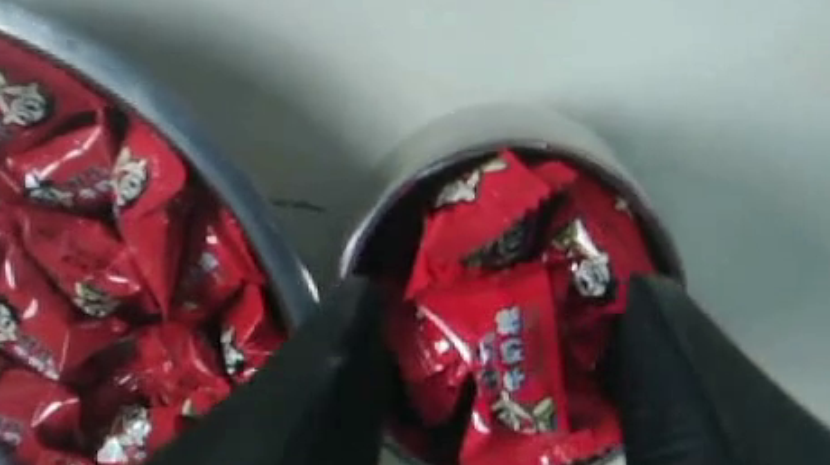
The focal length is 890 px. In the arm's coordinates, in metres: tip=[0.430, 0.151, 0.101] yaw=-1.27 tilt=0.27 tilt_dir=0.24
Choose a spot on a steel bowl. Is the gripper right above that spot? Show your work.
Steel bowl: pixel (396, 204)
Going straight down, the gripper lands at: (500, 256)
Offset right in the picture ≈ -0.021 m
Offset up in the picture ≈ 0.007 m
Picture right, in the arm's axes = (cos(yaw), sin(yaw)) = (cos(-1.27), sin(-1.27)) = (0.296, -0.955)
Picture up, in the arm's axes = (-sin(yaw), cos(yaw)) = (0.955, 0.296)
Move = offset right × picture right + offset up × picture up = -0.021 × (0.296, -0.955) + 0.007 × (0.955, 0.296) = (0.000, 0.022) m
Goal = tip + move = (0.430, 0.151) + (0.000, 0.022) = (0.430, 0.173) m
Length of the move = √(0.000² + 0.022²) = 0.022 m
Lined up (within 0.02 m)? 0.022 ≥ 0.02, so no
